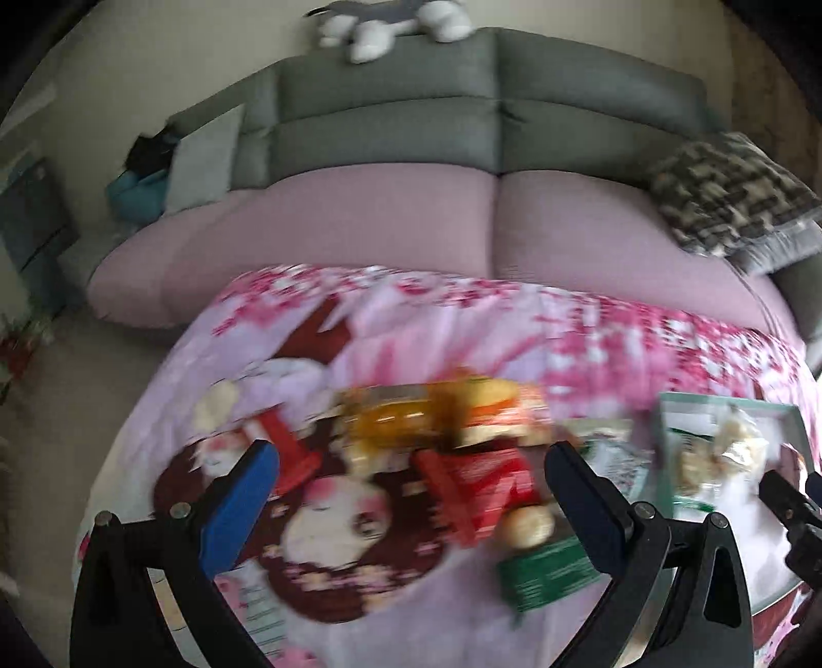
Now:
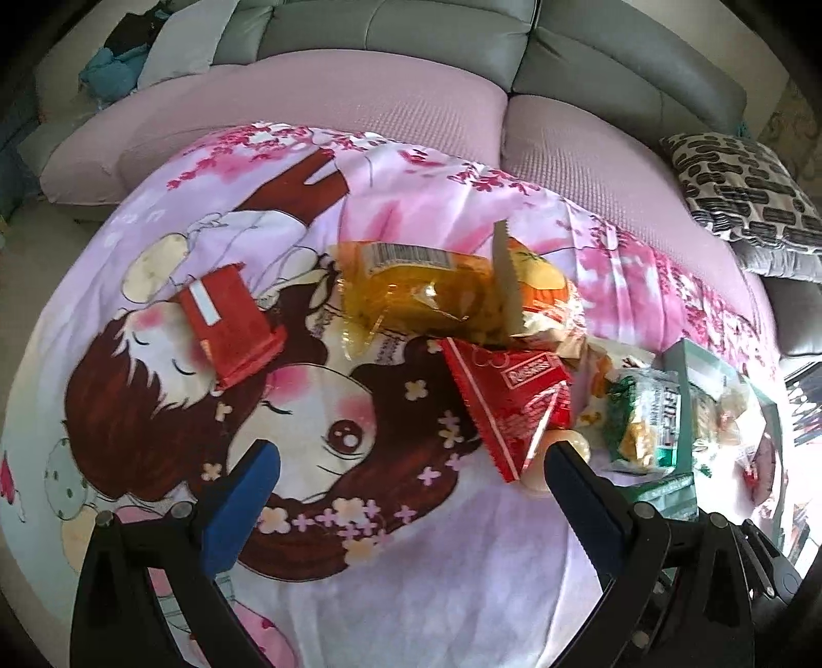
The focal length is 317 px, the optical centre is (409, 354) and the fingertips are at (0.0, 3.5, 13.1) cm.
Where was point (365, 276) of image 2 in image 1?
[364, 413]
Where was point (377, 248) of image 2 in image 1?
[372, 391]
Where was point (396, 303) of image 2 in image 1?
[389, 431]
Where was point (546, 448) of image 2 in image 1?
[509, 523]
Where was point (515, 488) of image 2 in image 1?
[493, 555]
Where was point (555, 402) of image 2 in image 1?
[508, 489]
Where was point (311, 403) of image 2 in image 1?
[339, 502]
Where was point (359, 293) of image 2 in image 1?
[363, 425]
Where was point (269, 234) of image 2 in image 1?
[299, 378]
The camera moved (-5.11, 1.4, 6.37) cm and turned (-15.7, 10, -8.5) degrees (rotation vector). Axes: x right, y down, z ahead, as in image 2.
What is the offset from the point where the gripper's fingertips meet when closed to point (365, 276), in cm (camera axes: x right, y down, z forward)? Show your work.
Same point in image 1: (364, 413)
Lens distortion: small
With the camera's turn undone = (364, 413) rotated by (15.7, -10, 8.5) degrees = (304, 314)
Shift in x = 304 - 365 = -61 px
Pixels from centre = 304 - 409 = -105 px
Depth = (focal length * move right - pixels from centre * move ahead) / shift = (317 * (-5.11) - (-105) * 6.37) / (-61) = (-1619.87 - (-668.85)) / (-61) = -951.02 / (-61) = 15.6 cm
Right of the camera = (x - centre x) * depth / focal length = (365 - 409) * 15.6 / 317 = -2.2 cm
Down from the camera = (y - centre y) * depth / focal length = (276 - 354) * 15.6 / 317 = -3.8 cm
From the fingertips = (right, down, depth) - fingertips = (-2.2, -3.8, 15.6) - (0.0, 3.5, 13.1) = (-2.2, -7.3, 2.5) cm
If I closed now, would that point be between the fingertips? no
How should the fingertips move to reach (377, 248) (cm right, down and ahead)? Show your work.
Same point in image 1: (372, 391)
Lens distortion: small
With the camera's turn undone = (372, 391) rotated by (15.7, -10, 8.5) degrees = (315, 293)
Shift in x = 315 - 377 = -62 px
Pixels from centre = 315 - 409 = -94 px
Depth = (focal length * move right - pixels from centre * move ahead) / shift = (317 * (-5.11) - (-94) * 6.37) / (-62) = (-1619.87 - (-598.78)) / (-62) = -1021.09 / (-62) = 16.5 cm
Right of the camera: about -1.7 cm
Down from the camera: about -5.8 cm
From the fingertips = (right, down, depth) - fingertips = (-1.7, -5.8, 16.5) - (0.0, 3.5, 13.1) = (-1.7, -9.3, 3.4) cm
If I closed now, would that point be between the fingertips? no
